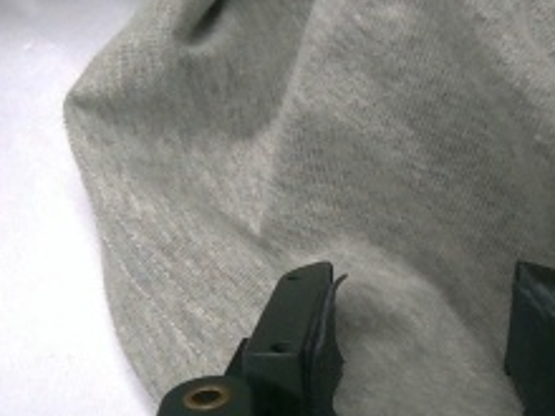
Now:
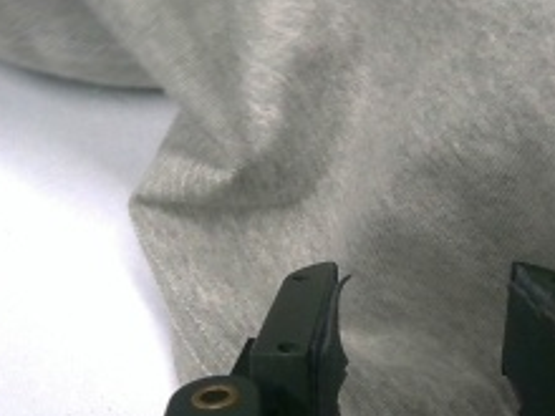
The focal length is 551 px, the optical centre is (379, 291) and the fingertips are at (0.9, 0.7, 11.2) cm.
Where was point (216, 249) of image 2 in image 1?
[155, 163]
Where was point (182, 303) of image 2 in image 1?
[113, 213]
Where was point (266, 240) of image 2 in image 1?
[210, 164]
